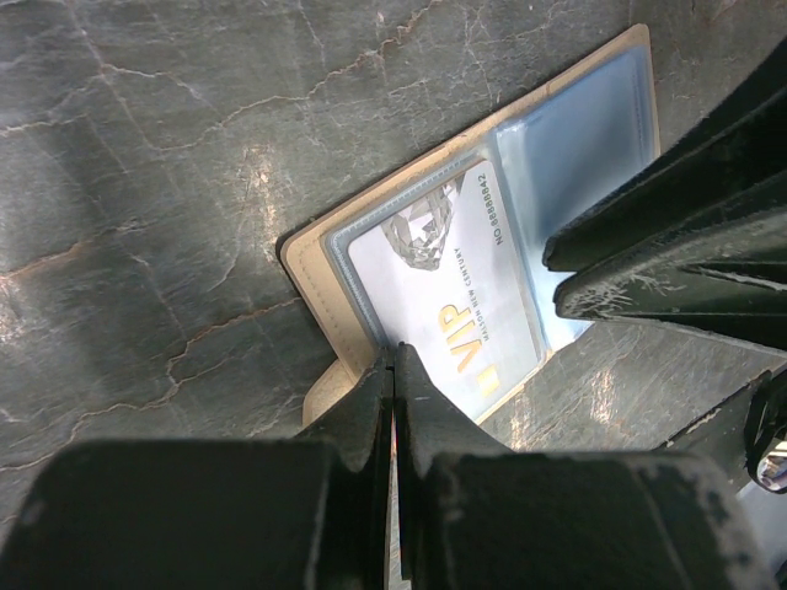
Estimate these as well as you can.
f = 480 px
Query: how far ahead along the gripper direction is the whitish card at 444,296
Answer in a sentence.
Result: Looking down the gripper's axis, the fingertips are behind the whitish card at 444,296 by 2.1cm.
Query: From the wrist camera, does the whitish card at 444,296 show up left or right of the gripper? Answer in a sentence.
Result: To reach the whitish card at 444,296, the hand has to go right.
